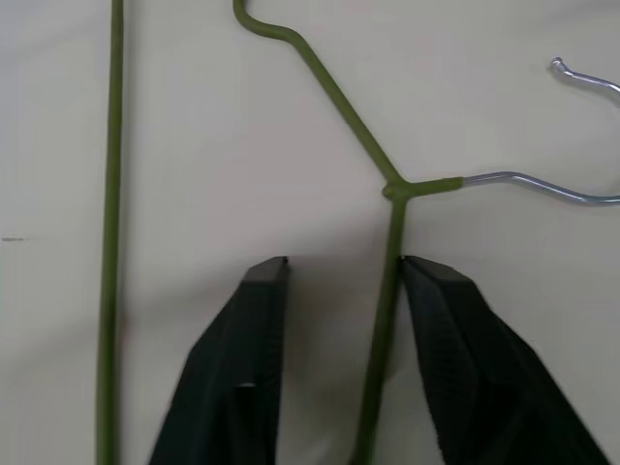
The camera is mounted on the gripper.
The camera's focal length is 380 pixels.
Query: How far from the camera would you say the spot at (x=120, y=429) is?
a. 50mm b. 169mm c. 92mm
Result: c. 92mm
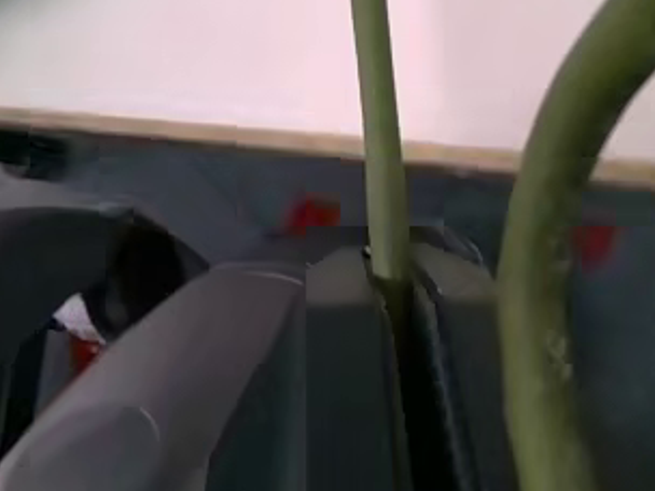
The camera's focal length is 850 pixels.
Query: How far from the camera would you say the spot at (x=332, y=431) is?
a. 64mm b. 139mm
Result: a. 64mm
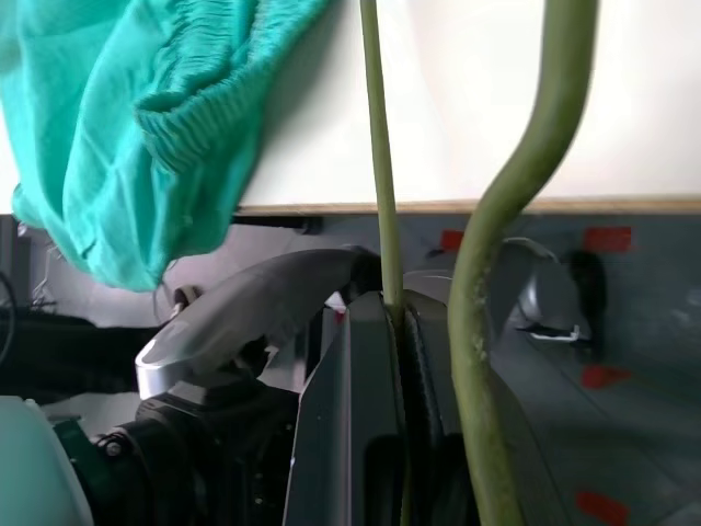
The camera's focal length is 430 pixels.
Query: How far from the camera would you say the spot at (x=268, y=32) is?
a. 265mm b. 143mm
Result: b. 143mm
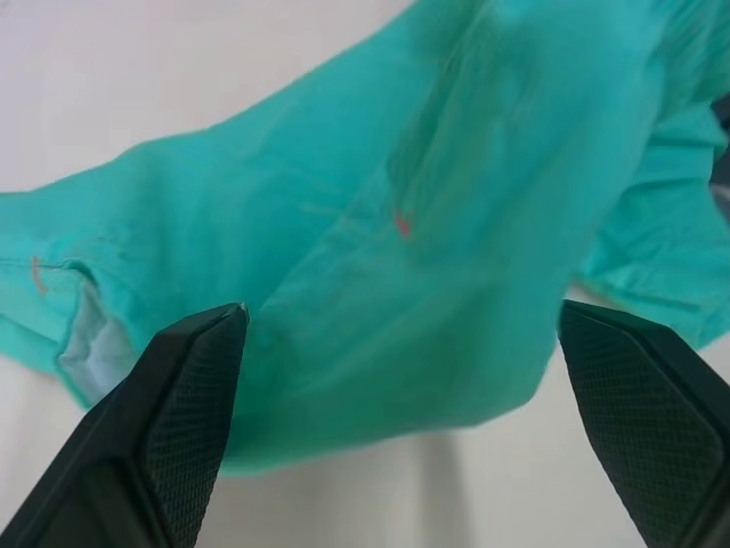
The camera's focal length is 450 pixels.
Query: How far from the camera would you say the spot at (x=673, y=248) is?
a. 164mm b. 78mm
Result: a. 164mm
